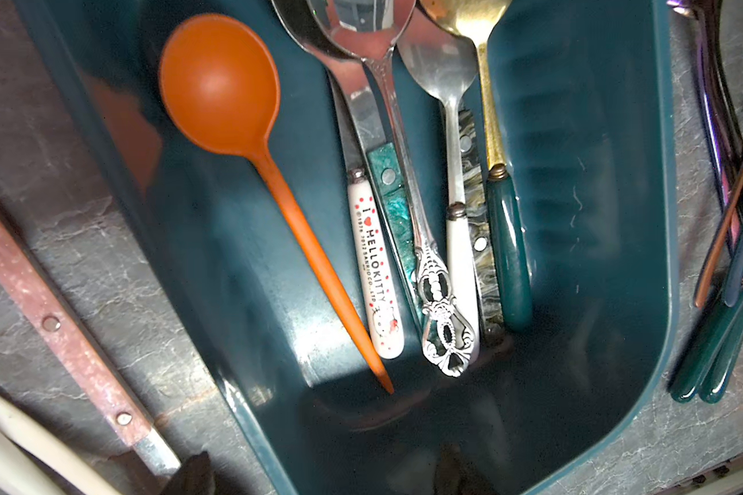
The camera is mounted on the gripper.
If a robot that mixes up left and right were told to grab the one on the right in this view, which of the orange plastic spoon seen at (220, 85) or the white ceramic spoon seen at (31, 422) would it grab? the white ceramic spoon
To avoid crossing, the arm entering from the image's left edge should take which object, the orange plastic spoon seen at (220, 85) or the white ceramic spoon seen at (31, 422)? the white ceramic spoon
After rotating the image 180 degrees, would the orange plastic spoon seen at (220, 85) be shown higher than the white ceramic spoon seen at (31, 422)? no
